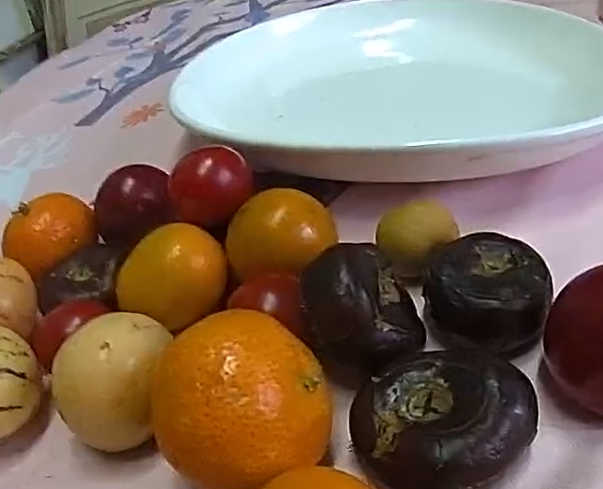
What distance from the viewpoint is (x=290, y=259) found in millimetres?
190

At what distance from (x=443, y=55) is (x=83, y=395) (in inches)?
12.30

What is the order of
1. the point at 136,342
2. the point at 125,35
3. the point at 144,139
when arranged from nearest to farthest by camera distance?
the point at 136,342
the point at 144,139
the point at 125,35

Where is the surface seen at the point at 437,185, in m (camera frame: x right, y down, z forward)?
(0.057, -0.027, 0.242)

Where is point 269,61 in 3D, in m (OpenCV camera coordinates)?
(-0.021, -0.123, 0.371)

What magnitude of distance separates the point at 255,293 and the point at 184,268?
0.028m

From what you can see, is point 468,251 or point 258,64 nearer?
point 468,251

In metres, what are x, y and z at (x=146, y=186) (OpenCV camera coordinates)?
(-0.064, -0.026, 0.237)

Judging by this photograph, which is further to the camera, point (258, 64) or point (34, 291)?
point (258, 64)

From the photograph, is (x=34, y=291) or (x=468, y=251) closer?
(x=468, y=251)

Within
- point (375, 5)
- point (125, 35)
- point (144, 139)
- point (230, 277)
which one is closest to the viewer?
point (230, 277)

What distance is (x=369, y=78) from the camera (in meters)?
0.346

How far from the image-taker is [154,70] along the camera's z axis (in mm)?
484

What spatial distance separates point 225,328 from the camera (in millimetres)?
135

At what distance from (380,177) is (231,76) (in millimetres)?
166

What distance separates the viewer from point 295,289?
0.171 metres

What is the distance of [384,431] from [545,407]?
0.159 feet

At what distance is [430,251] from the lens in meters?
0.186

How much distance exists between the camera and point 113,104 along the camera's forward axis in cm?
43.9

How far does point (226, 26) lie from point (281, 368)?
0.491 m

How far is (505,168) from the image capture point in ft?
0.700

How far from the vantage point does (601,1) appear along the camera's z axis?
42.6cm

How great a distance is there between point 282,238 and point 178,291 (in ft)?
0.124
